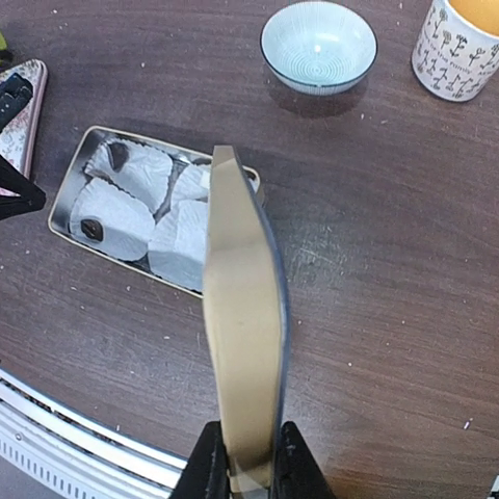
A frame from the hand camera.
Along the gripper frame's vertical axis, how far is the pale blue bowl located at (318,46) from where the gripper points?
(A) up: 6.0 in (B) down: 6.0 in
A
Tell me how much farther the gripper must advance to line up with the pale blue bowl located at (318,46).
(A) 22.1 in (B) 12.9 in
B
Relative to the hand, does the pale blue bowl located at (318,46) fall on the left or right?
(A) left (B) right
B
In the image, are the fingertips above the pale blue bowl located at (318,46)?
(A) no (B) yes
A
